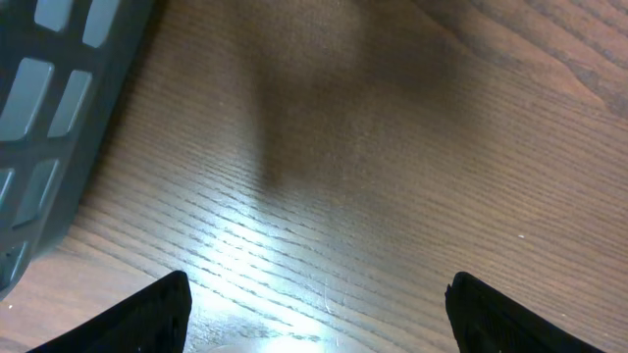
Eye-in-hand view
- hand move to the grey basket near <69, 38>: 87 millimetres to the left, 67 millimetres up, 52 millimetres forward
